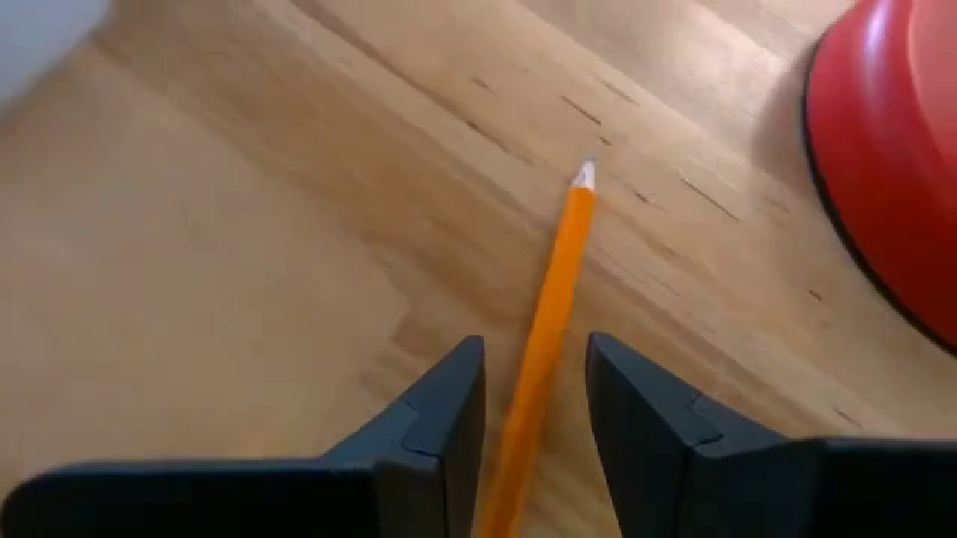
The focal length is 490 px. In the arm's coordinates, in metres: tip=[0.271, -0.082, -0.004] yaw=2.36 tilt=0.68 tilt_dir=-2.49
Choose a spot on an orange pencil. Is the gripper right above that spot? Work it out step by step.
Orange pencil: at (557, 284)
Where the gripper would land: (526, 357)
Offset right in the picture ≈ 0.008 m
Offset up in the picture ≈ 0.019 m
Picture right, in the arm's axes = (cos(yaw), sin(yaw)) = (cos(2.36), sin(2.36)) = (-0.710, 0.704)
Picture up, in the arm's axes = (-sin(yaw), cos(yaw)) = (-0.704, -0.710)
Move = offset right × picture right + offset up × picture up = 0.008 × (-0.710, 0.704) + 0.019 × (-0.704, -0.710) = (-0.019, -0.008) m
New position = tip + move = (0.271, -0.082) + (-0.019, -0.008) = (0.252, -0.090) m
Distance to move = √((-0.019)² + (-0.008)²) = 0.021 m
Lined up (within 0.02 m)? 0.021 ≥ 0.02, so no
